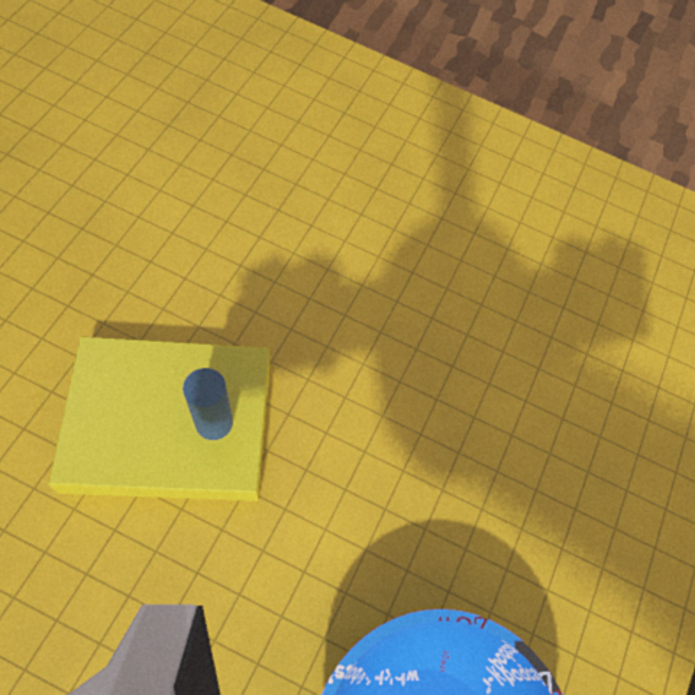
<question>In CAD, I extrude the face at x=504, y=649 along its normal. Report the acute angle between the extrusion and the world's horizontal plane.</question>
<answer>Approx. 9 degrees</answer>
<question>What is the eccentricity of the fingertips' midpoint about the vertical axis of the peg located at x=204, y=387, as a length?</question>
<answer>Approx. 10.5 cm</answer>
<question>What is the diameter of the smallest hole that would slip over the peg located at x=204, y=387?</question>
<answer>Approx. 1.4 cm</answer>
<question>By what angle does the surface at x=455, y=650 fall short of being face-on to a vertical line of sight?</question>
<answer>Approx. 59 degrees</answer>
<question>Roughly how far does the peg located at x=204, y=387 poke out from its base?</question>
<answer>Approx. 3.5 cm</answer>
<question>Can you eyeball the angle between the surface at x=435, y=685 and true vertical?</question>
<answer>Approx. 90 degrees</answer>
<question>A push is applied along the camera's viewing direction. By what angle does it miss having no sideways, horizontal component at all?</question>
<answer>Approx. 26 degrees</answer>
